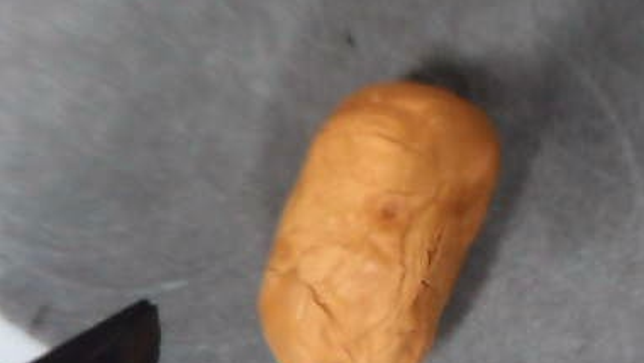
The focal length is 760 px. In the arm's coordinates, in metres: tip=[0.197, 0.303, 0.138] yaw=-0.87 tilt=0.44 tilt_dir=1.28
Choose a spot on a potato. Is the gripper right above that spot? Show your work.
Potato: at (388, 202)
Spot straight below the gripper: (512, 236)
Error right in the picture ≈ -0.025 m
Error up in the picture ≈ 0.013 m
Picture right, in the arm's axes = (cos(yaw), sin(yaw)) = (cos(-0.87), sin(-0.87)) = (0.645, -0.764)
Picture up, in the arm's axes = (-sin(yaw), cos(yaw)) = (0.764, 0.645)
Move = error right × picture right + error up × picture up = -0.025 × (0.645, -0.764) + 0.013 × (0.764, 0.645) = (-0.006, 0.027) m
Goal = tip + move = (0.197, 0.303) + (-0.006, 0.027) = (0.191, 0.330) m
Length of the move = √((-0.006)² + 0.027²) = 0.028 m
Lined up (within 0.02 m)? 0.028 ≥ 0.02, so no
